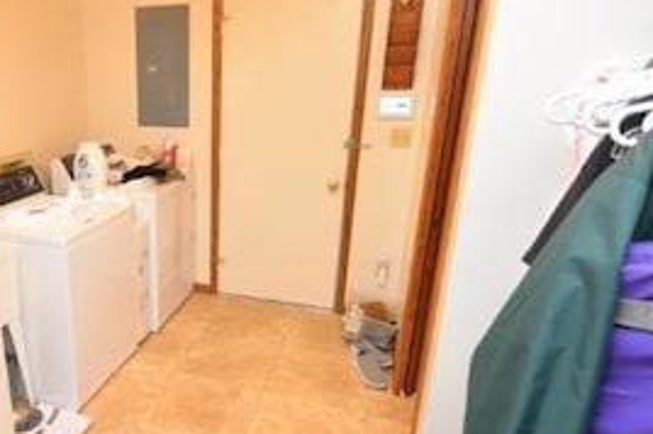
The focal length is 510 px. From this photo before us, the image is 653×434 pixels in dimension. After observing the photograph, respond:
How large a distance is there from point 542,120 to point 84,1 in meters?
2.72

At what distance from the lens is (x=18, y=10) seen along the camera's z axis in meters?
2.37

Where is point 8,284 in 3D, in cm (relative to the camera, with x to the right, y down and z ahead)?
(-124, 26, 172)

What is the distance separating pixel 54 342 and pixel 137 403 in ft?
1.62

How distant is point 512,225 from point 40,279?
1644mm

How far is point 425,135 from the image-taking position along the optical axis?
2.68 m

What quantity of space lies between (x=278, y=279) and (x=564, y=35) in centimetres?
226

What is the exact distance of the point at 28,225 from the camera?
1.89m

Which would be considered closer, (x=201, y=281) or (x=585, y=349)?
(x=585, y=349)

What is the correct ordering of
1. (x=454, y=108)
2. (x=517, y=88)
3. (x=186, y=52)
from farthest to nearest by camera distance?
(x=186, y=52) > (x=454, y=108) > (x=517, y=88)

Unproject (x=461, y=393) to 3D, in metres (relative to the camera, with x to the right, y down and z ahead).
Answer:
(0.33, 0.50, 1.60)

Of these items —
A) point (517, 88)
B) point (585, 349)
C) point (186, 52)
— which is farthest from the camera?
point (186, 52)

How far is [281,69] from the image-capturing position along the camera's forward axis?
2956mm

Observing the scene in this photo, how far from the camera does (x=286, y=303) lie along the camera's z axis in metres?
3.35

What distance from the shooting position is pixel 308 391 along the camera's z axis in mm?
2507

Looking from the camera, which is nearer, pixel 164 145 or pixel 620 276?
pixel 620 276

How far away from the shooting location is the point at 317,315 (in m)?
3.27

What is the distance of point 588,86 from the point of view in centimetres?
131

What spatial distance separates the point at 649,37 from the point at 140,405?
209cm

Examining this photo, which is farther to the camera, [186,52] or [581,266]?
[186,52]

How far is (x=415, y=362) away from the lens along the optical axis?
103 inches

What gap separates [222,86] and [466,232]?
1956 mm

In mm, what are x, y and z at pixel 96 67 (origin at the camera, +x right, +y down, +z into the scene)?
(-1481, -960, 3016)
